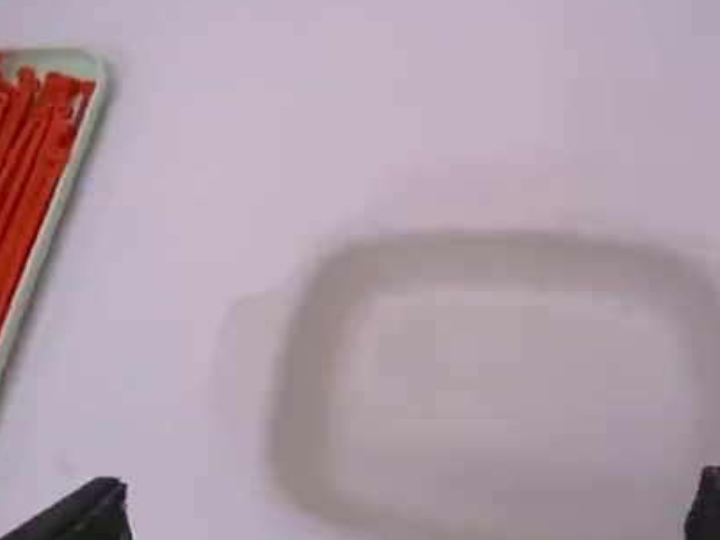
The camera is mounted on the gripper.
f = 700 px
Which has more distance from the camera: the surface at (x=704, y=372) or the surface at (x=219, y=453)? the surface at (x=219, y=453)
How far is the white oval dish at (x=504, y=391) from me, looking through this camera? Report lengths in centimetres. ~30.1cm
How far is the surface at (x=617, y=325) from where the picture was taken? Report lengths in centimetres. ~30.1cm
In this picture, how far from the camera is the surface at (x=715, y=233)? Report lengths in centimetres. ~31.2cm
